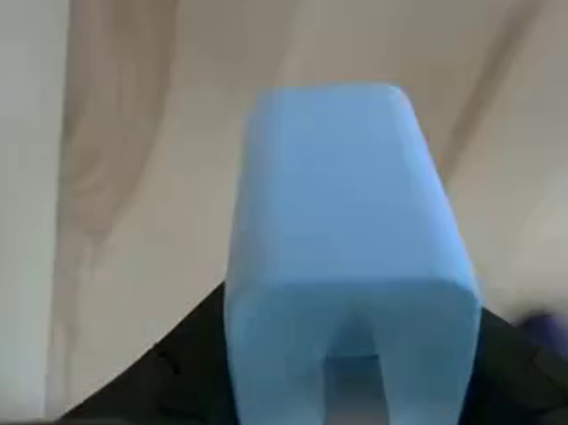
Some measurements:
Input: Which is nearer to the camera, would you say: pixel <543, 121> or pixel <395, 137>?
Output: It looks like pixel <395, 137> is nearer.
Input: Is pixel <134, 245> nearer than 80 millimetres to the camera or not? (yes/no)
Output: No
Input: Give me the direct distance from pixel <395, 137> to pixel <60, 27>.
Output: Just about 79 millimetres.
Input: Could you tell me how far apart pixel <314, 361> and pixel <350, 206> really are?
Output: About 18 millimetres.
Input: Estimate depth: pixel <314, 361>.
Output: It's about 66 millimetres away.
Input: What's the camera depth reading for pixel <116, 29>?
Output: 120 millimetres, roughly.
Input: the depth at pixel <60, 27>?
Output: 121 millimetres, roughly.
